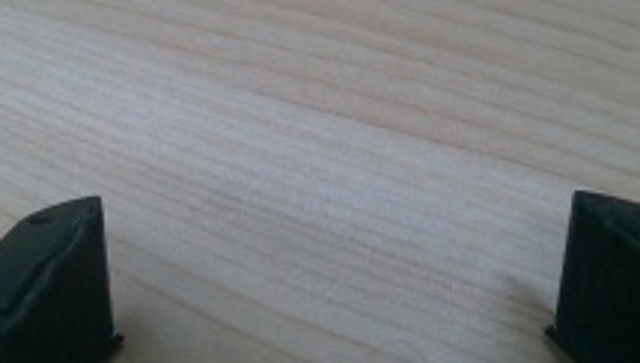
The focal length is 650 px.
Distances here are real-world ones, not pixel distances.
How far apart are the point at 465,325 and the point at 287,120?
49mm

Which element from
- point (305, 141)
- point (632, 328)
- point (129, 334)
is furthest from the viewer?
point (305, 141)

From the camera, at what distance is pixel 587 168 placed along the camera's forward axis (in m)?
0.122

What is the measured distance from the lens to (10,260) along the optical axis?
0.069 metres

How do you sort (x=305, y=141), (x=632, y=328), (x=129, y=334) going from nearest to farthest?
(x=632, y=328) → (x=129, y=334) → (x=305, y=141)

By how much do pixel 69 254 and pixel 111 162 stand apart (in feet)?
0.152

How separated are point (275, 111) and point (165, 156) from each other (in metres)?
0.023

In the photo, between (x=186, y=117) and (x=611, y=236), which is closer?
(x=611, y=236)

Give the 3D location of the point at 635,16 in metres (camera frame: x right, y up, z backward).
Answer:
(0.067, 0.035, -0.142)

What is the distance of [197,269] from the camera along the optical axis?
107 mm

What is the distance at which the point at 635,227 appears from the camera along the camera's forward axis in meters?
0.078

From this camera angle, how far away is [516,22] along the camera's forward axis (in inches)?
5.49

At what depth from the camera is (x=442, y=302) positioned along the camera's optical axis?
0.107m

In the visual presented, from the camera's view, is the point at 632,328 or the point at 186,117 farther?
the point at 186,117

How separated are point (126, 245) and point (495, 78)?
0.078m

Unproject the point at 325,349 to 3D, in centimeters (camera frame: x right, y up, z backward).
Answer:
(0.1, -2.6, -10.2)

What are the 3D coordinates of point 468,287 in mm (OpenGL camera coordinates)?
(24, -17, -108)

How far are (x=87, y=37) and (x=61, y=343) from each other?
81 millimetres

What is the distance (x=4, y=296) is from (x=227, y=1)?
9.2cm

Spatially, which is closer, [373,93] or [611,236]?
[611,236]

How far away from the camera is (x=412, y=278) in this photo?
0.109 meters

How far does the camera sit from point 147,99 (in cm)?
12.5

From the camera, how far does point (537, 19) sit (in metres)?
0.140
